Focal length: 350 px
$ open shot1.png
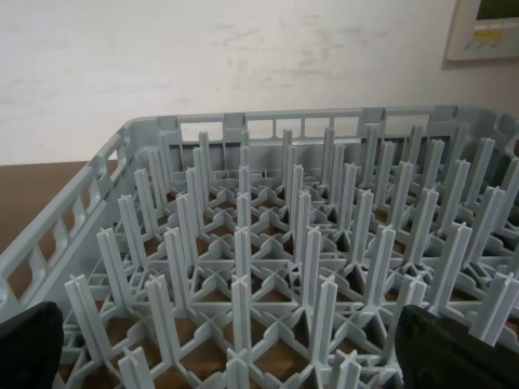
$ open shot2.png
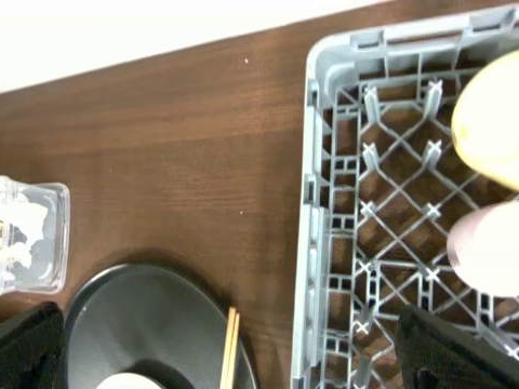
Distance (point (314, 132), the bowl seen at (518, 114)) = 16 centimetres
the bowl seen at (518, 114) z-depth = 29 centimetres
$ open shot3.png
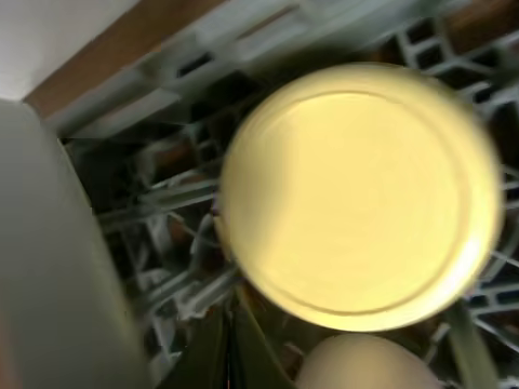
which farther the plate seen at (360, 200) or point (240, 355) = the plate seen at (360, 200)
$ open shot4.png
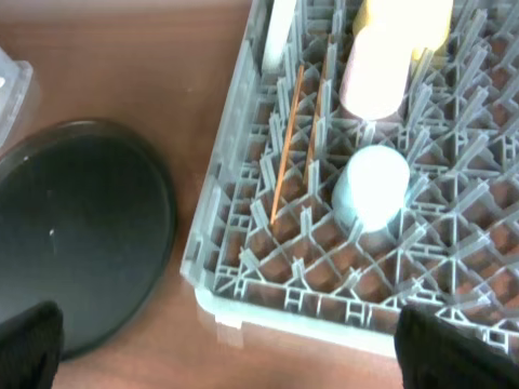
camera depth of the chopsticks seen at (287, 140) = 47 centimetres
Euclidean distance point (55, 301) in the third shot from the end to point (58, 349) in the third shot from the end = 58 centimetres
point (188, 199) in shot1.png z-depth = 32 centimetres
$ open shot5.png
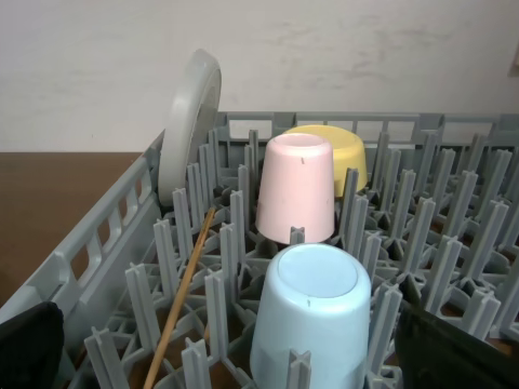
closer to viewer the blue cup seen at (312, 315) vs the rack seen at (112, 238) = the blue cup
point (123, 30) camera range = 53 centimetres
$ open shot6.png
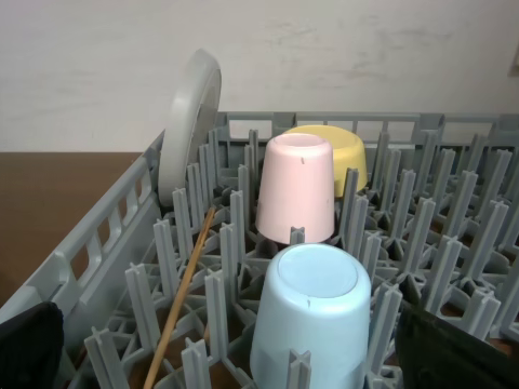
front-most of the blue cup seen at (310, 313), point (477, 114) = the blue cup seen at (310, 313)
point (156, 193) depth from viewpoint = 38 centimetres
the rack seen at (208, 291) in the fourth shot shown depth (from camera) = 40 centimetres
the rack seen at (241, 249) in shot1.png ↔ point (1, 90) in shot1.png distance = 54 centimetres
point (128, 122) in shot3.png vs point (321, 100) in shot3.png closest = point (321, 100) in shot3.png
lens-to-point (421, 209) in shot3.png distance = 12 centimetres
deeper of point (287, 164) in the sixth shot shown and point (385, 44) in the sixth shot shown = point (385, 44) in the sixth shot shown
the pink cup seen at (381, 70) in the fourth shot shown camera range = 38 centimetres
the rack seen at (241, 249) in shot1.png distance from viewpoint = 27 centimetres
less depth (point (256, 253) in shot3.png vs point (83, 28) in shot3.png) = point (256, 253) in shot3.png
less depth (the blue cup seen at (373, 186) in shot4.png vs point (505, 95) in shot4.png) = the blue cup seen at (373, 186) in shot4.png
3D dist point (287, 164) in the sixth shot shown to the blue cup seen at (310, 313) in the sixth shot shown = 14 centimetres
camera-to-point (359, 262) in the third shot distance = 13 centimetres
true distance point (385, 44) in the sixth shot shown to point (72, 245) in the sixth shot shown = 51 centimetres
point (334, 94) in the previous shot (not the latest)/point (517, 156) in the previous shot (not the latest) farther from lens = point (334, 94) in the previous shot (not the latest)
